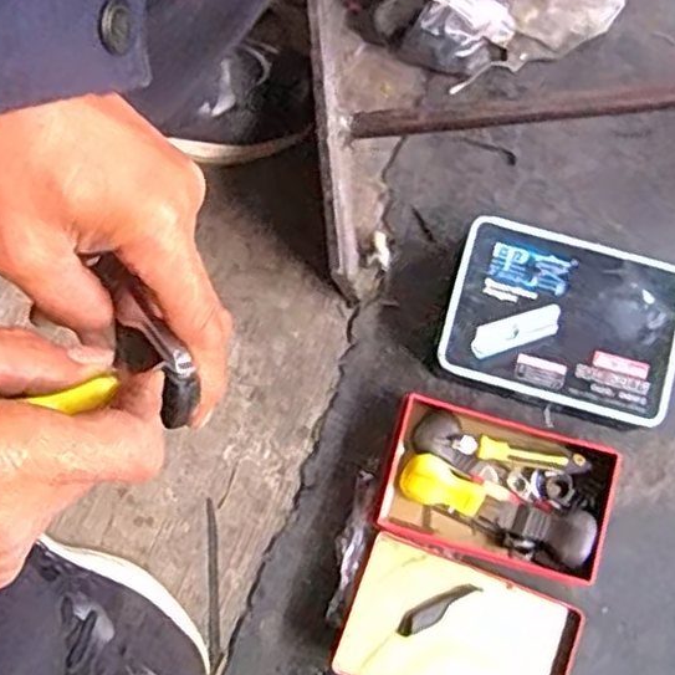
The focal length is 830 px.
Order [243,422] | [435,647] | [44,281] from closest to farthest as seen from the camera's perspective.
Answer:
[44,281]
[435,647]
[243,422]

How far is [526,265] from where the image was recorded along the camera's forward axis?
0.57 m

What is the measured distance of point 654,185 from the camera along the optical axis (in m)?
0.62

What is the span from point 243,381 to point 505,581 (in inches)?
9.26

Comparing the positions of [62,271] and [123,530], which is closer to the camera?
[62,271]

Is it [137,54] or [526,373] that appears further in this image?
[526,373]

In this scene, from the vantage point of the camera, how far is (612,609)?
0.57 metres

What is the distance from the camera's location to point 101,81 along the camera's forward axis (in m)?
0.29

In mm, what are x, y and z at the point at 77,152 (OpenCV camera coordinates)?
(-86, -61, 274)

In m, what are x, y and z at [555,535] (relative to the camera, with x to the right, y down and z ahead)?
(0.146, 0.132, 0.550)

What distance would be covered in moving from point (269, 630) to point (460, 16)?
0.46 m

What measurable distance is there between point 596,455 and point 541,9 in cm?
32.9

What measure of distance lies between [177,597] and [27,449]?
377 millimetres

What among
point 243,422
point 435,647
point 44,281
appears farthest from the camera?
point 243,422

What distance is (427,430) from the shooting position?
57.6 centimetres

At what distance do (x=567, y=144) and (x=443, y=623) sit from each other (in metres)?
0.36

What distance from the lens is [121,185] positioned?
0.28 m

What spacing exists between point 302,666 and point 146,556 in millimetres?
135

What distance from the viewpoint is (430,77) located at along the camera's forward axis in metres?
0.64

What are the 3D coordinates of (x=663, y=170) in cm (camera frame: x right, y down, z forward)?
(24.3, -12.4, 62.0)

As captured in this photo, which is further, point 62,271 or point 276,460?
point 276,460

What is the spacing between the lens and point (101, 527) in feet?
1.94

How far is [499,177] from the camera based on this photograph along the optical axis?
622 millimetres
